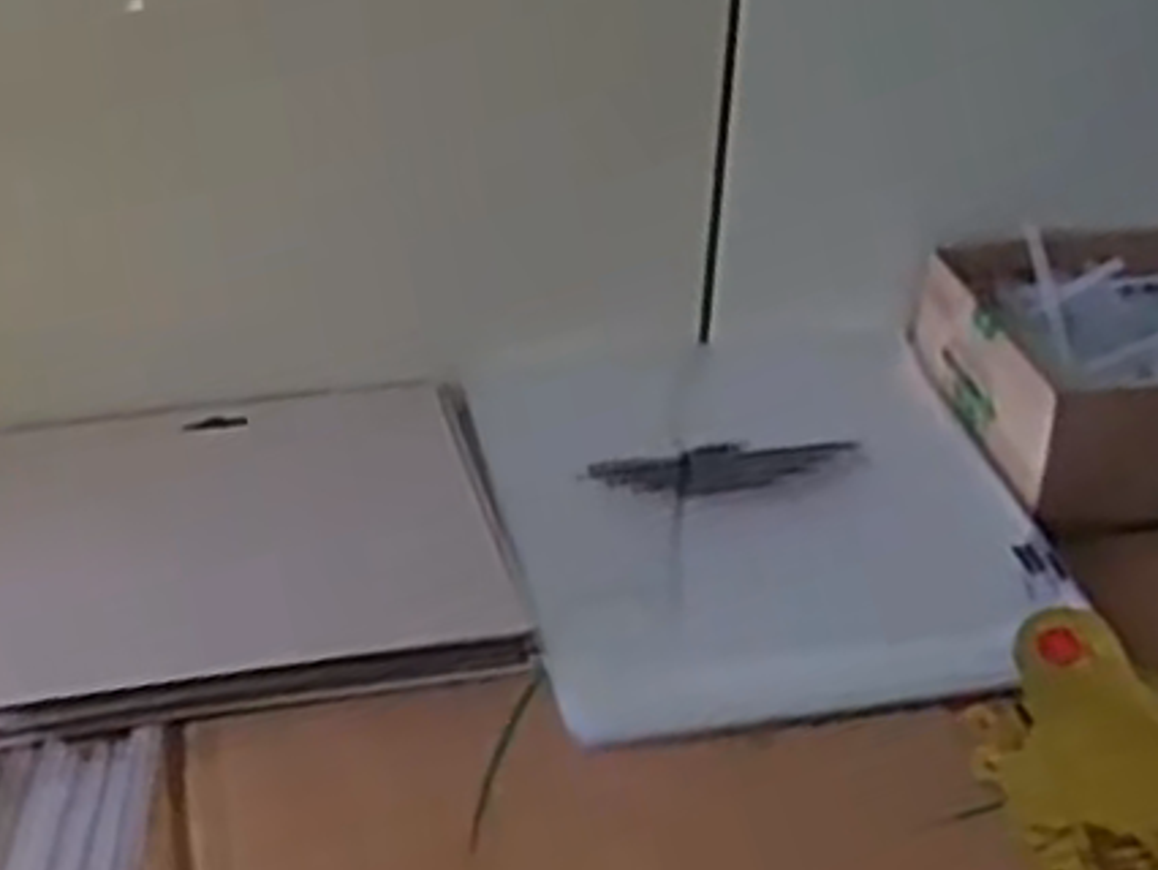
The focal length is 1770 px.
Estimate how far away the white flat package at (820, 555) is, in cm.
71.4
